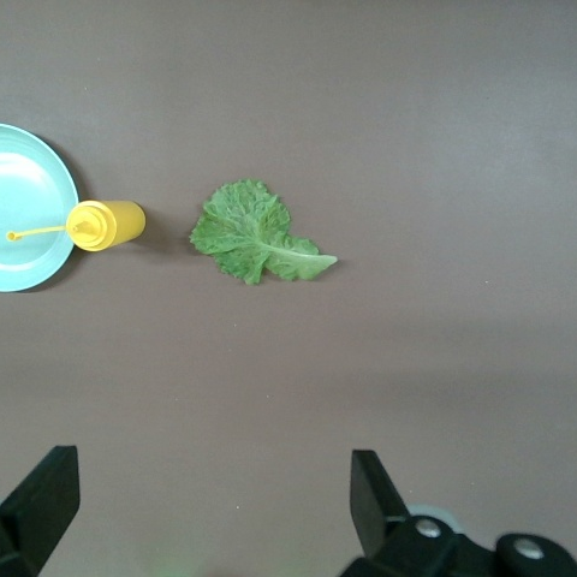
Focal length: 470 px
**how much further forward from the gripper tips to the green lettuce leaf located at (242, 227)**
approximately 16.1 in

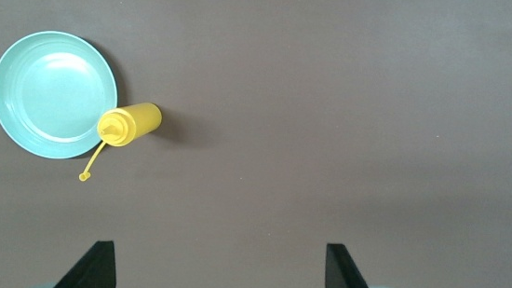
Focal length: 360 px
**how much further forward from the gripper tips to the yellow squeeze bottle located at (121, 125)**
approximately 10.8 in

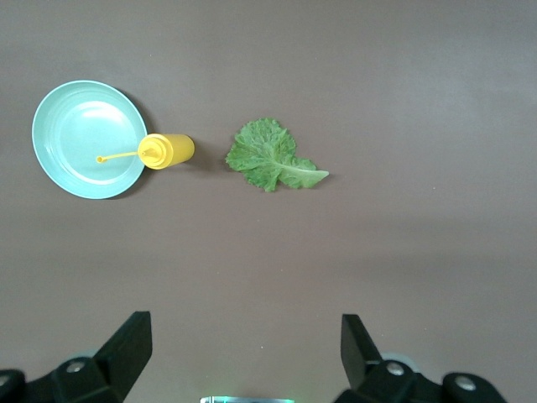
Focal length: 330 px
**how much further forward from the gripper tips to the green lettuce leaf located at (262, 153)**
approximately 16.1 in

